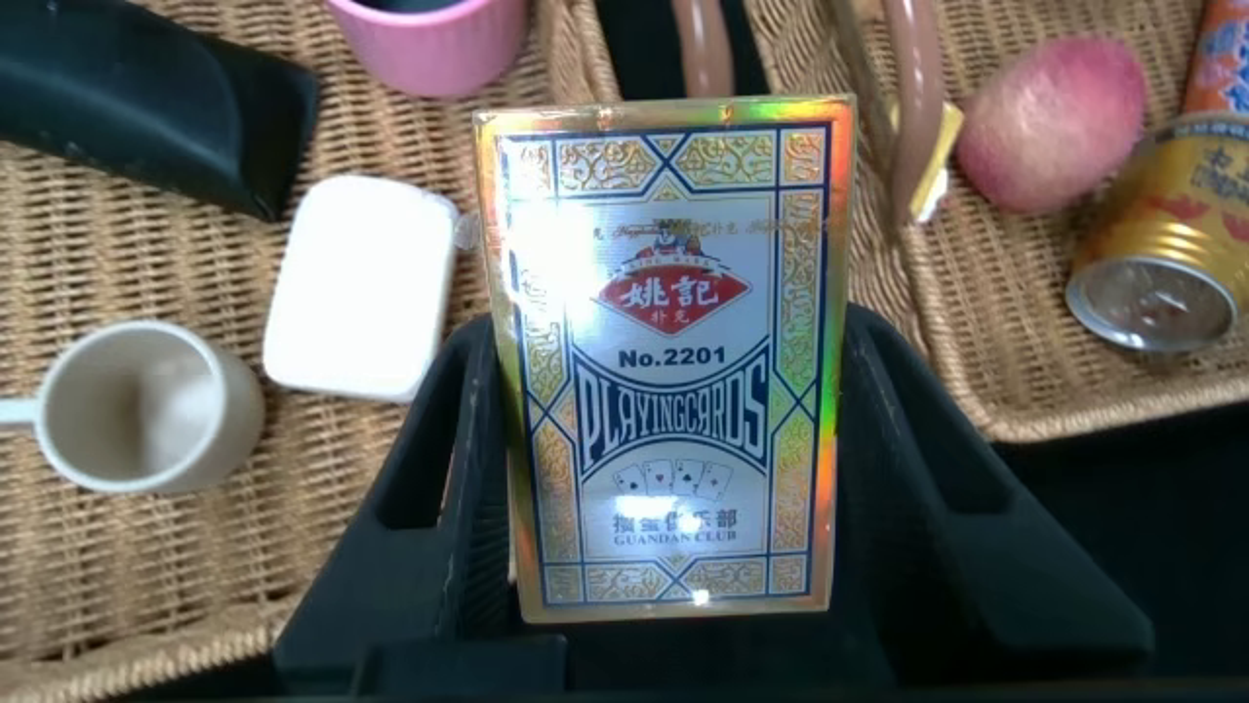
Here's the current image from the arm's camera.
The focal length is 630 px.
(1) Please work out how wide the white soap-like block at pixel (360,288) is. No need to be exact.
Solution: 6 cm or so.
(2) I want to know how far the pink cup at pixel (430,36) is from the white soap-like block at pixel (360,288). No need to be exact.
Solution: The distance is about 10 cm.
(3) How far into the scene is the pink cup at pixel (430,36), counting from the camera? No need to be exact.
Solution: That's 24 cm.
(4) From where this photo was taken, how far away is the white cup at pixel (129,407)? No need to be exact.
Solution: Close to 23 cm.
